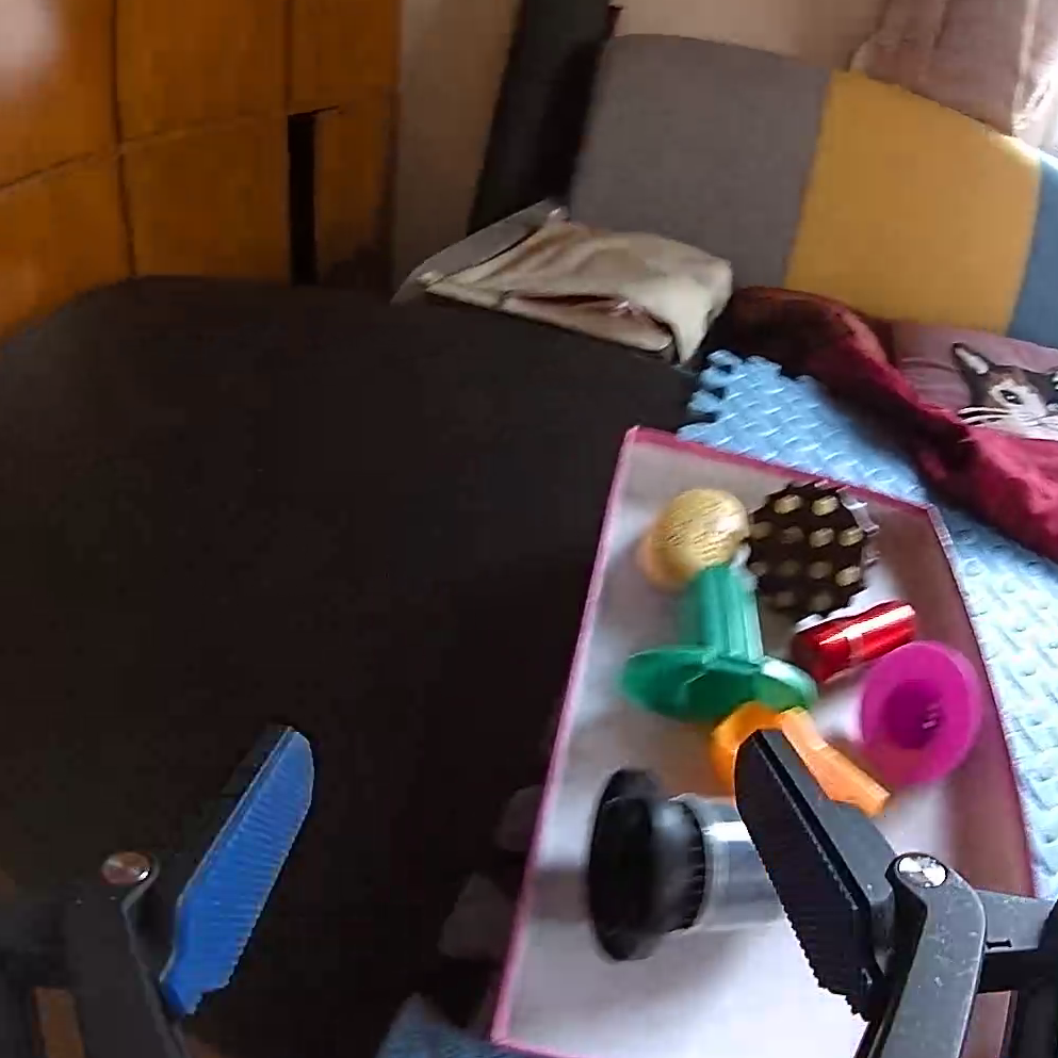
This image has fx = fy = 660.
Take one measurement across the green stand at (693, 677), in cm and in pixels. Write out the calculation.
Actual size: about 5.2 cm
Opposite edges: (645, 708), (761, 634)
Apparent size = sqrt((761 - 645)^2 + (708 - 634)^2) = 138 px
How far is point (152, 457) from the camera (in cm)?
38.8
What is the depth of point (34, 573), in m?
0.30
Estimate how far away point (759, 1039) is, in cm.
15.4
